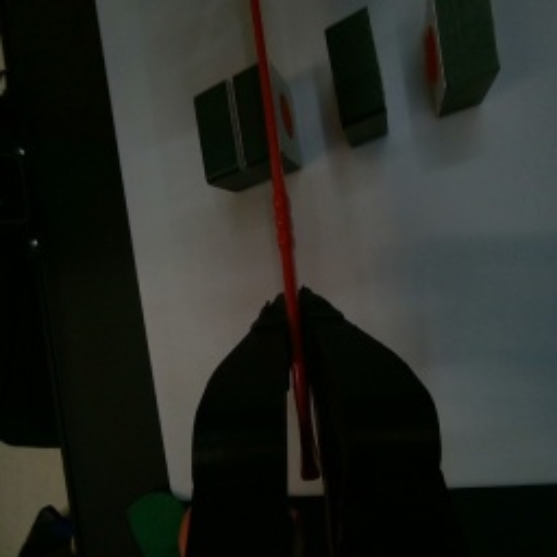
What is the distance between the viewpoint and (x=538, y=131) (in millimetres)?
157

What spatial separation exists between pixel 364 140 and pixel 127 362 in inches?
7.95

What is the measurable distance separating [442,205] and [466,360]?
0.206ft

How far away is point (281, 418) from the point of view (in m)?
0.072

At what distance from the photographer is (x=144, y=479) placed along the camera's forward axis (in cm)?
25.7

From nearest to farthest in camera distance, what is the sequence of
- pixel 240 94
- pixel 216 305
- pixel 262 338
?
pixel 262 338, pixel 240 94, pixel 216 305

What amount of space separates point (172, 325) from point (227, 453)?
0.178m

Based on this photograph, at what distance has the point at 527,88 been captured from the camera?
0.513ft

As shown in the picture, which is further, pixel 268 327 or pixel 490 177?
pixel 490 177

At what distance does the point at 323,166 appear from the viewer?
19.5 centimetres

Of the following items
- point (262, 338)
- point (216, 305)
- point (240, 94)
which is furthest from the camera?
point (216, 305)

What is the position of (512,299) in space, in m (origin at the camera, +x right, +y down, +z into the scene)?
(0.116, 0.008, 0.168)

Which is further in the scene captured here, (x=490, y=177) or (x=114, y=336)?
(x=114, y=336)

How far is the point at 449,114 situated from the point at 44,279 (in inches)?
11.89

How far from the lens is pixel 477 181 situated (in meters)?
0.168

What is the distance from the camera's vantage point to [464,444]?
184mm

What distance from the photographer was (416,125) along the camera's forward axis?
176mm

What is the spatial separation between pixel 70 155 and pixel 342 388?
0.261m

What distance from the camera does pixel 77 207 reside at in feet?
0.839

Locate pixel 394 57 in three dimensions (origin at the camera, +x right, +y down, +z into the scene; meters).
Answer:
(0.060, -0.086, 0.176)

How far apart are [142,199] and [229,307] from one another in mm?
85

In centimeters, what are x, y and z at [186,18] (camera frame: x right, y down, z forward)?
(-5.9, -12.1, 20.9)

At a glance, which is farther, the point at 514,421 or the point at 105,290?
the point at 105,290
